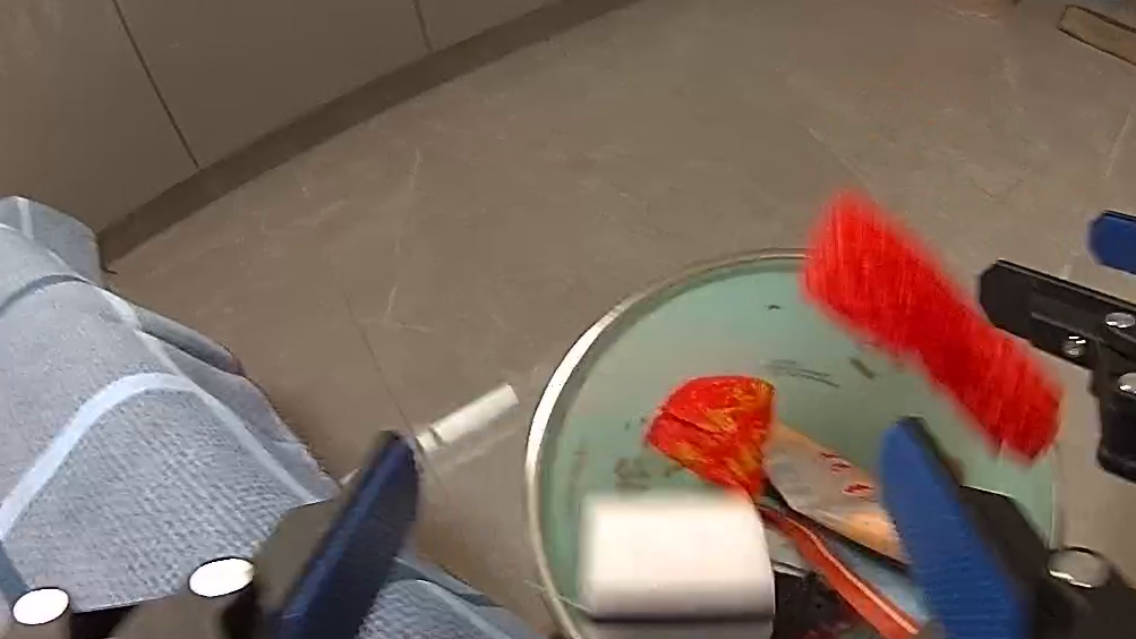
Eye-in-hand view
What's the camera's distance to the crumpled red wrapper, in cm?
34.1 centimeters
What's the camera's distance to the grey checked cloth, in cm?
16.7 centimeters
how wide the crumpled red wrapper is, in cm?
6.1 centimeters
